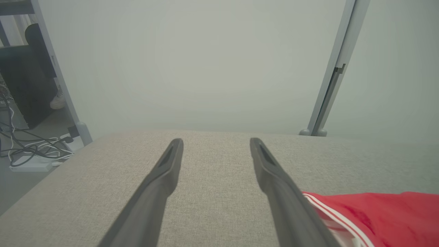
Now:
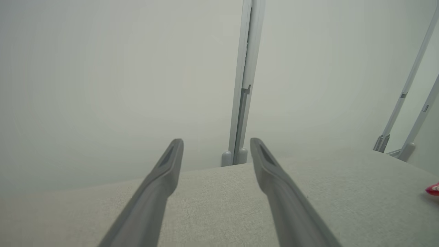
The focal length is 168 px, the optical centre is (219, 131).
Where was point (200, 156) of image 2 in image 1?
[279, 128]
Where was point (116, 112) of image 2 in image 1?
[220, 81]
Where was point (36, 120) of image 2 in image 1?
[168, 82]
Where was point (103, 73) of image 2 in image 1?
[217, 49]
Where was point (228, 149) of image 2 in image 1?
[307, 127]
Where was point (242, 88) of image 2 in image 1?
[336, 67]
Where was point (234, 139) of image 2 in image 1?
[316, 118]
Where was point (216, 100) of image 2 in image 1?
[306, 77]
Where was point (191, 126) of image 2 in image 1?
[278, 100]
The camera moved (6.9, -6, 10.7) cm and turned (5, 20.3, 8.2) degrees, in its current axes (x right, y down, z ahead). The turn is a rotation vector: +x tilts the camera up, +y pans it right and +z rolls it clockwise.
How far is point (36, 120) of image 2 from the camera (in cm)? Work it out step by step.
Same point in image 1: (168, 82)
Lens distortion: too large to triangulate
Depth by eye ≈ 41.7 cm
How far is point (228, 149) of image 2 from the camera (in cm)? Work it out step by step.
Same point in image 1: (307, 127)
Lens distortion: small
Corrected for the turn = (307, 127) rotated by (-5, -20.3, -8.2) degrees = (240, 134)
Disparity in y = 134 − 149 = -15 px
Pixels from centre = 134 − 131 = 3 px
Depth = (focal length × move down − pixels from centre × move ahead) ÷ disparity = (168 × (-6) − 3 × 10.7) ÷ (-15) = (-1008 − 32.1) ÷ (-15) = -1040.1 ÷ (-15) = 69.3 cm
